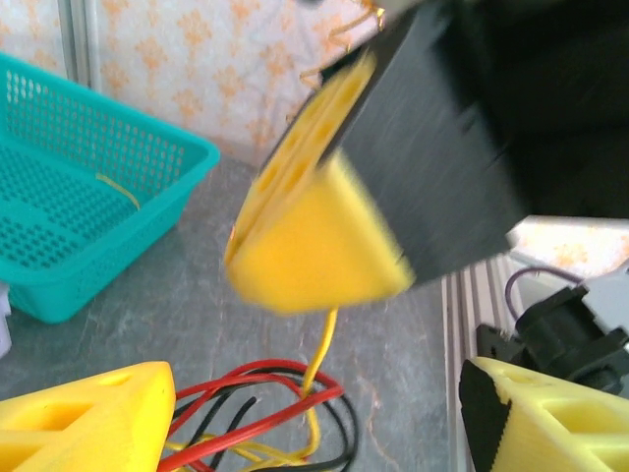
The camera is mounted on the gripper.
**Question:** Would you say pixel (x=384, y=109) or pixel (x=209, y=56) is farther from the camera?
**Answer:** pixel (x=209, y=56)

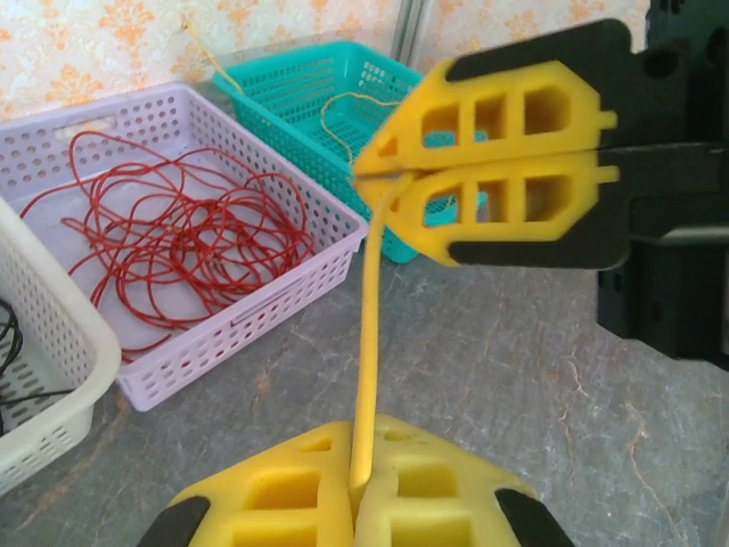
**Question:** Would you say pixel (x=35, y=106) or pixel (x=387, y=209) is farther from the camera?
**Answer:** pixel (x=35, y=106)

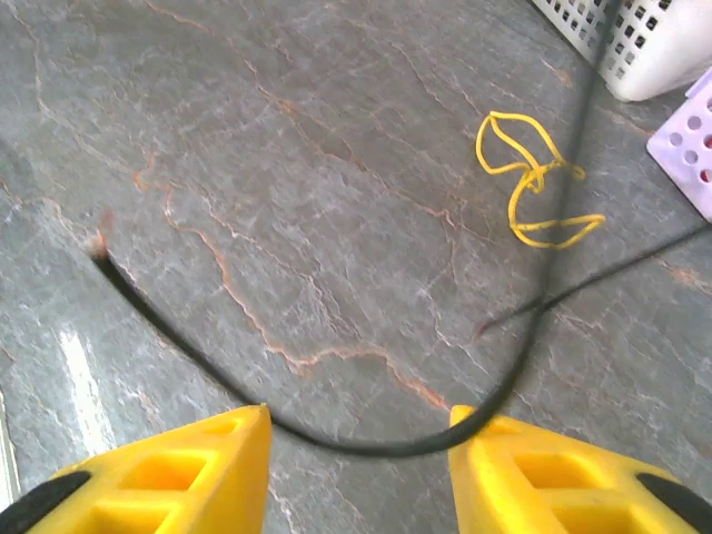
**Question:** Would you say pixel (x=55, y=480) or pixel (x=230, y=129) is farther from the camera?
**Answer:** pixel (x=230, y=129)

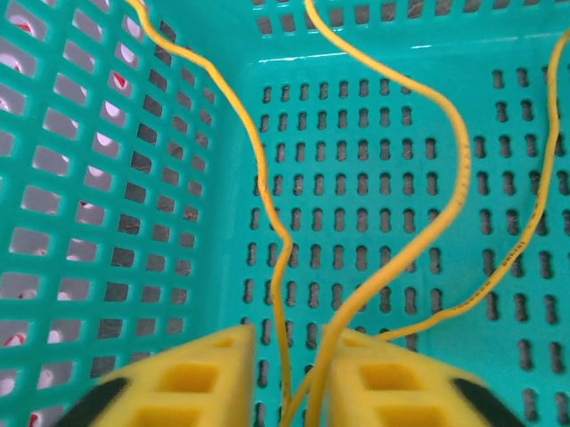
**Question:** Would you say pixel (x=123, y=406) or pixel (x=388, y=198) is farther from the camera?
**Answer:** pixel (x=388, y=198)

